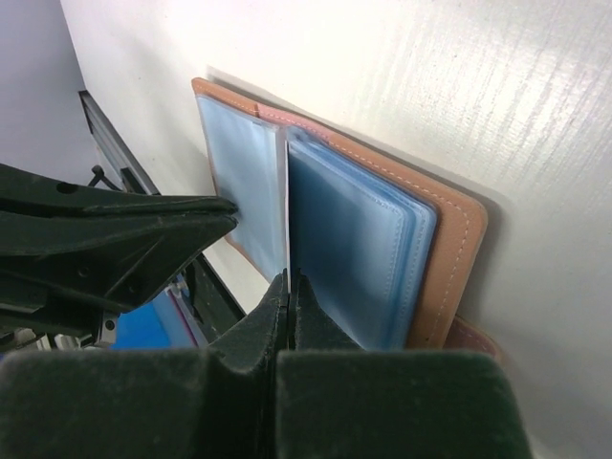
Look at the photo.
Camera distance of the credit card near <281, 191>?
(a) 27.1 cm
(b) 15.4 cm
b
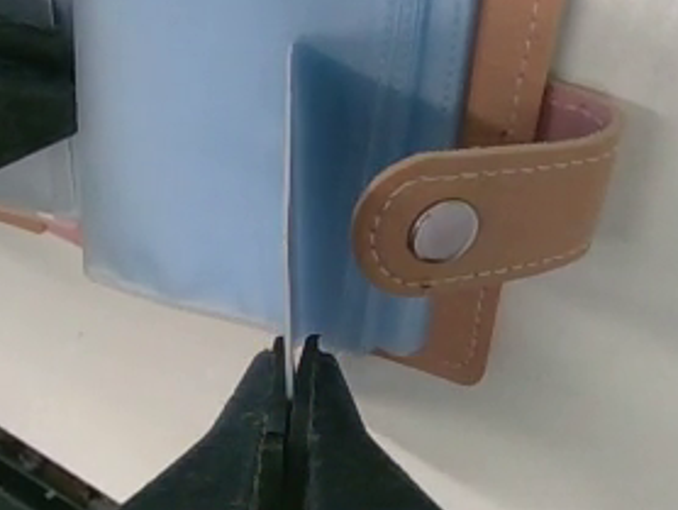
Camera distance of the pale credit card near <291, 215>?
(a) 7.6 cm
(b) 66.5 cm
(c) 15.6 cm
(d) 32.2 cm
c
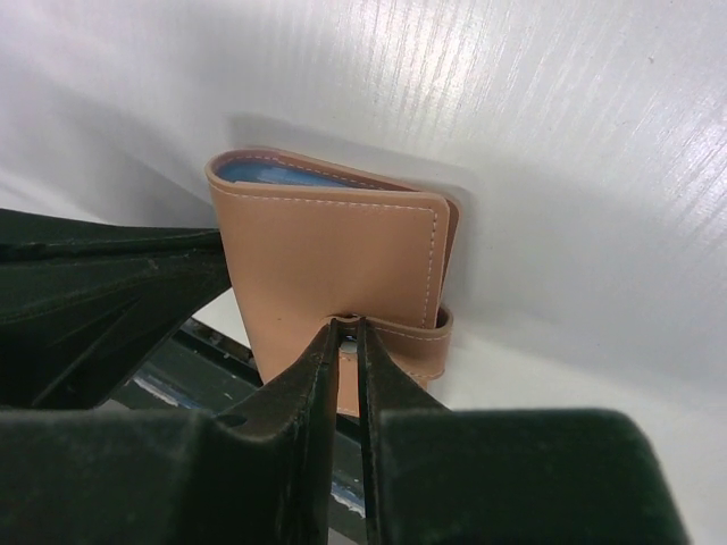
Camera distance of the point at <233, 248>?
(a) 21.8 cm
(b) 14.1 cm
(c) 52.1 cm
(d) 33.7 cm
b
